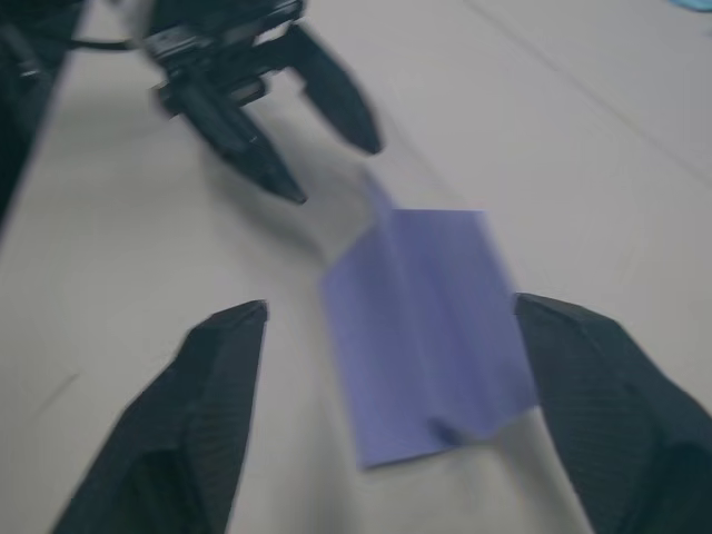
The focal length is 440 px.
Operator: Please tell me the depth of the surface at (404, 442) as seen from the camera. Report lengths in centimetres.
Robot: about 15.6 centimetres
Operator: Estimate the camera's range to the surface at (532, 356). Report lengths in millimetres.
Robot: about 93 millimetres
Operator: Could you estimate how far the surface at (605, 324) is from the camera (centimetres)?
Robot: about 7.4 centimetres
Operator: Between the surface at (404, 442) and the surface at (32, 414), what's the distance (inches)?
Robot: about 5.7 inches
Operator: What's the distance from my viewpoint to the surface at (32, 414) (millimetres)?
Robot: about 168 millimetres
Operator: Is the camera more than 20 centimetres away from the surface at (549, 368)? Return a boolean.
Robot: false
